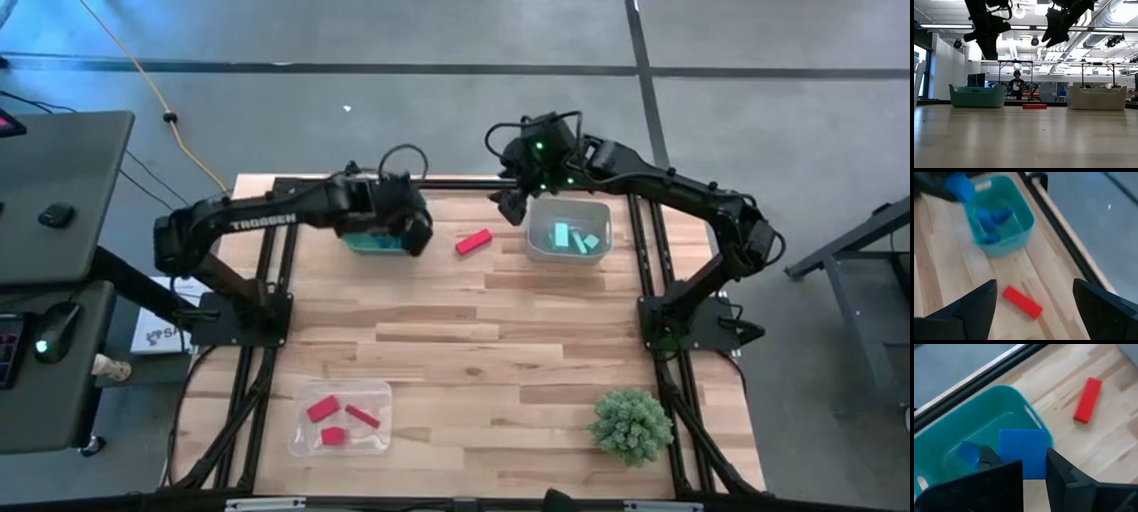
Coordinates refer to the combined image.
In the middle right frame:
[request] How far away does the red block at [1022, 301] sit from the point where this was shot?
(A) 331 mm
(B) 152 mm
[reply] A
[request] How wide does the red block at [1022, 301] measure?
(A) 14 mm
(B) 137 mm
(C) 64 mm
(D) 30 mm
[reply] D
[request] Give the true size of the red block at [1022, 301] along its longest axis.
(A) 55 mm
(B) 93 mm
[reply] B
